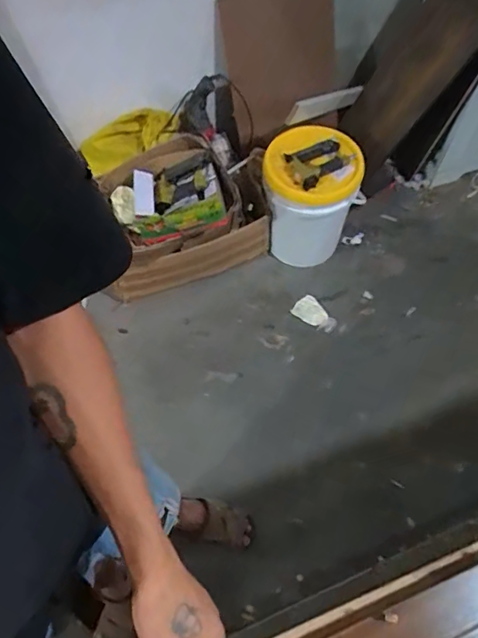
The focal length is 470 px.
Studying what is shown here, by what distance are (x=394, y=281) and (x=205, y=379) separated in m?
0.742

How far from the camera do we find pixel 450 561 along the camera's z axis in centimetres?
45.4

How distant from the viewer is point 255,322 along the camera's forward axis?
153.1 cm

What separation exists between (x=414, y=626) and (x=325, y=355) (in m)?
1.082

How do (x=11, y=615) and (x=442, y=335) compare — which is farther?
(x=442, y=335)

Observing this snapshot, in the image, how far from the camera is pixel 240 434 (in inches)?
55.08

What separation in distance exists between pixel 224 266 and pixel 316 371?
0.454 metres

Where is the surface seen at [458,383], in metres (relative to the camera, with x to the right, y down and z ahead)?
(0.700, 0.206, 1.498)

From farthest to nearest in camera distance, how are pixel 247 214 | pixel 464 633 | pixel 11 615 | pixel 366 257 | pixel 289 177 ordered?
pixel 366 257, pixel 247 214, pixel 289 177, pixel 464 633, pixel 11 615

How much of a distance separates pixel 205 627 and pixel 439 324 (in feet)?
4.509

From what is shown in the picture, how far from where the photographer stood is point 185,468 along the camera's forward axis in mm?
1349

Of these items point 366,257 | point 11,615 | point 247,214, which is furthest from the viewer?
point 366,257

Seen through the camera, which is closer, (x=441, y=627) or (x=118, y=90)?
(x=441, y=627)

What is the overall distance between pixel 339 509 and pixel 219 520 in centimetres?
33.9

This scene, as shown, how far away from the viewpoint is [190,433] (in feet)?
4.545

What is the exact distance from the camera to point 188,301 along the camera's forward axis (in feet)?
5.128

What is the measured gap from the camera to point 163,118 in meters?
1.369

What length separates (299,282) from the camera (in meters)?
1.626

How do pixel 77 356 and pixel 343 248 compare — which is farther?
pixel 343 248

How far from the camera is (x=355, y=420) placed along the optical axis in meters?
1.385

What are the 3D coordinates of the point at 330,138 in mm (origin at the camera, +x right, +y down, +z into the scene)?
(270, -535, 1394)

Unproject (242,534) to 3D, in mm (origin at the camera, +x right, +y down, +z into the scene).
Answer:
(10, 548, 1196)

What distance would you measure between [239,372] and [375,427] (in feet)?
1.419
